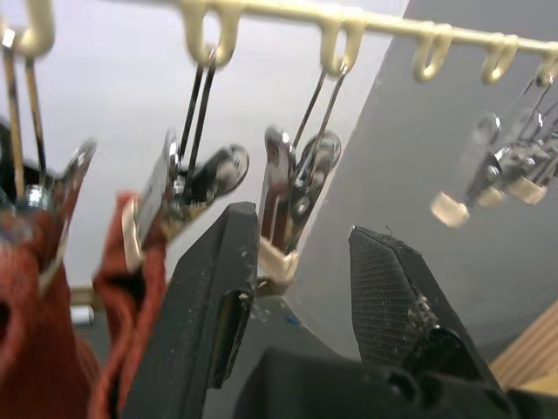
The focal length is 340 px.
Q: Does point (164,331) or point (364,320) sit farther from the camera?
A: Point (364,320)
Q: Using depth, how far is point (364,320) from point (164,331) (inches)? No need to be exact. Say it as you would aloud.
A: Two inches
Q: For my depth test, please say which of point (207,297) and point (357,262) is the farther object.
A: Point (357,262)
